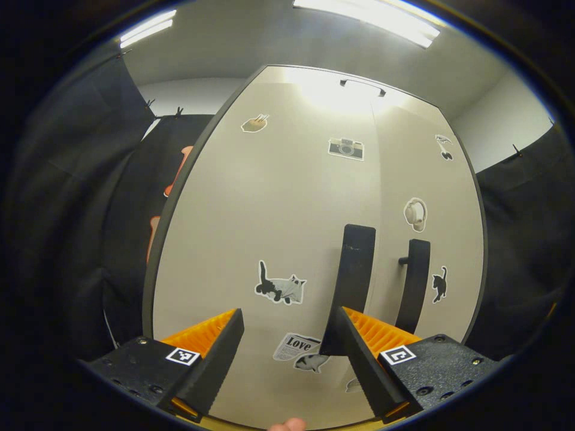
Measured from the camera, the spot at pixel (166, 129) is 79 centimeters away.
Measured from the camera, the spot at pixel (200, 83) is 110 centimeters away.
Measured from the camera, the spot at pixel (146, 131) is 73 centimeters away.
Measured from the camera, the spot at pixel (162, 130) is 78 centimeters away.
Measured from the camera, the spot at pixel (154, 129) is 76 centimeters away.
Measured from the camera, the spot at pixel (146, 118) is 71 centimeters away.
